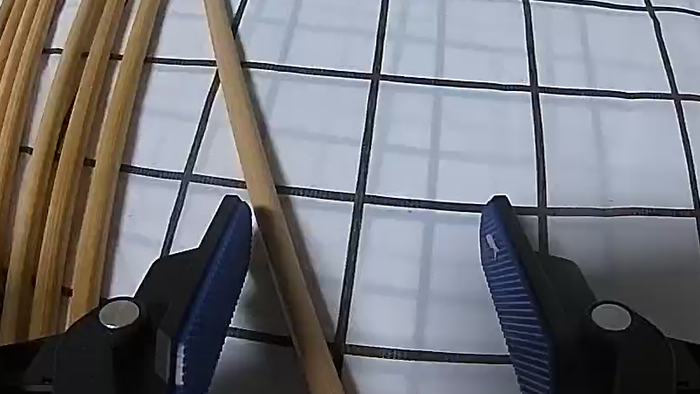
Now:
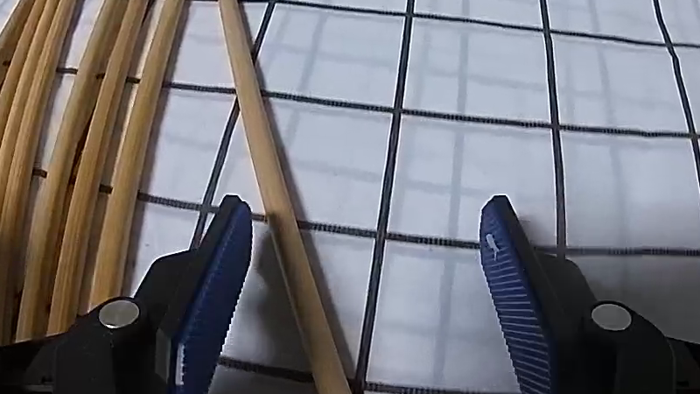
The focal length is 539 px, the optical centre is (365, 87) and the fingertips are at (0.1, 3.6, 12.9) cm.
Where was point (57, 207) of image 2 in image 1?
[42, 183]
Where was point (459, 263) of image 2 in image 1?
[440, 224]
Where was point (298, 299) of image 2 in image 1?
[279, 267]
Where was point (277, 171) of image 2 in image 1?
[257, 140]
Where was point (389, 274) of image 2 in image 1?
[369, 237]
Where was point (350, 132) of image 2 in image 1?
[329, 99]
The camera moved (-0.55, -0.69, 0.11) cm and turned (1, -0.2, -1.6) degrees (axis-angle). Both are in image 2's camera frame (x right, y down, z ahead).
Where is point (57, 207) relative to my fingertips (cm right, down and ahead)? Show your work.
Same point in image 1: (42, 183)
Lens distortion: too large to triangulate
Depth by eye ~ 13.1 cm
Right of the camera ~ -8.7 cm
Down from the camera ~ 3.4 cm
Offset = (right, down, depth) - fingertips = (-8.7, 3.4, 13.1) - (0.1, 3.6, 12.9) = (-8.8, -0.2, 0.2) cm
Between the fingers? no
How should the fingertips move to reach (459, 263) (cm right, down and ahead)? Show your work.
Same point in image 1: (440, 224)
Lens distortion: too large to triangulate
Depth by eye ~ 12.6 cm
Right of the camera ~ 2.3 cm
Down from the camera ~ 4.3 cm
Offset = (right, down, depth) - fingertips = (2.3, 4.3, 12.6) - (0.1, 3.6, 12.9) = (2.2, 0.7, -0.3) cm
Between the fingers? maybe
